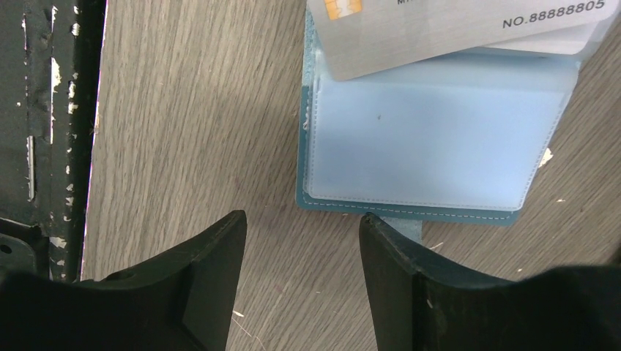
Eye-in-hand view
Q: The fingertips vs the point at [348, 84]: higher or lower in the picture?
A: lower
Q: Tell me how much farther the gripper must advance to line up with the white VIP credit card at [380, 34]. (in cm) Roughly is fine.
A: 2 cm
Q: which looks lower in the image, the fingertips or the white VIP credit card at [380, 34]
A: the fingertips
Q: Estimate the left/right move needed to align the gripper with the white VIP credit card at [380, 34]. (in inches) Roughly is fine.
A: right 1 in
